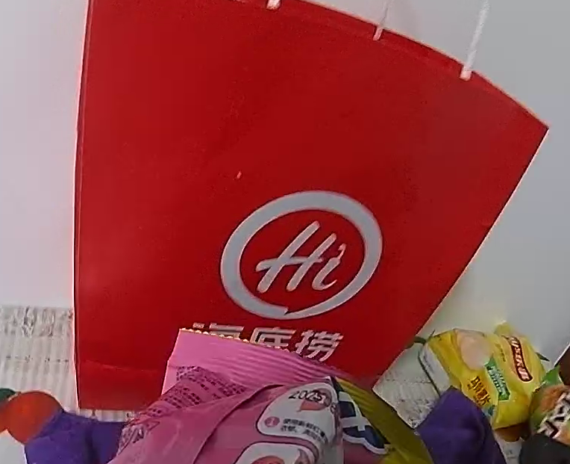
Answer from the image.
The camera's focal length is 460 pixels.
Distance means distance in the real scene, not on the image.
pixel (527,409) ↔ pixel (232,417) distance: 44.0 cm
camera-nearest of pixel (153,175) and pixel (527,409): pixel (153,175)
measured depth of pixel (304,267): 23.9 cm
